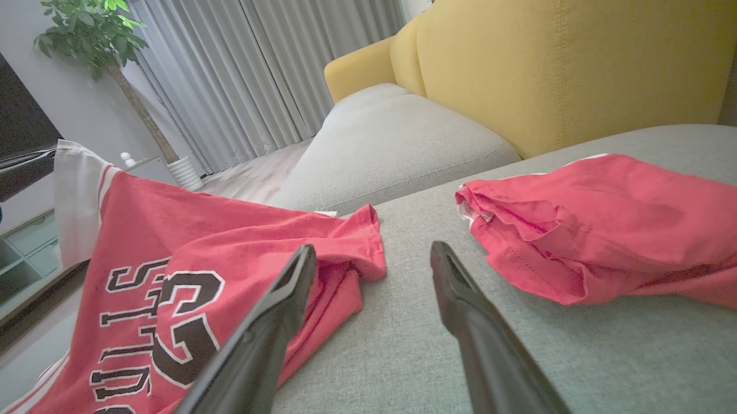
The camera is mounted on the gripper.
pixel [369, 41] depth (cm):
308
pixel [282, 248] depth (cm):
26
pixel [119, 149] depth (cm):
256
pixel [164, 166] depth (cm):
259
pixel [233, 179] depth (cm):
293
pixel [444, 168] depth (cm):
53
